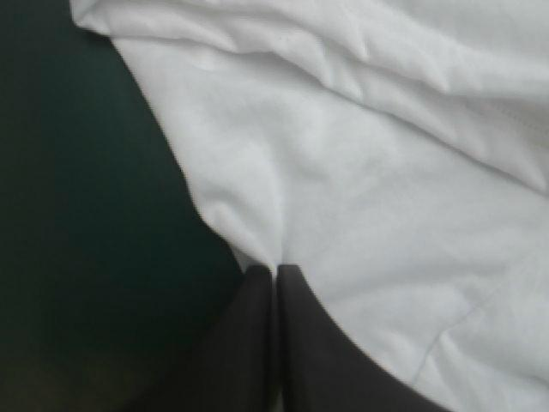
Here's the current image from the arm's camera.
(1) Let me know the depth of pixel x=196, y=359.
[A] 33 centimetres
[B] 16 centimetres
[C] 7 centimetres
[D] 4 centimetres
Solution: C
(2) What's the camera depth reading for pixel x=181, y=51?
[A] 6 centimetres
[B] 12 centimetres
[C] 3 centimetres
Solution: B
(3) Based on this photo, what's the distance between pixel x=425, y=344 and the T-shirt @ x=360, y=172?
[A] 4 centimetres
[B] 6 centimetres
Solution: B
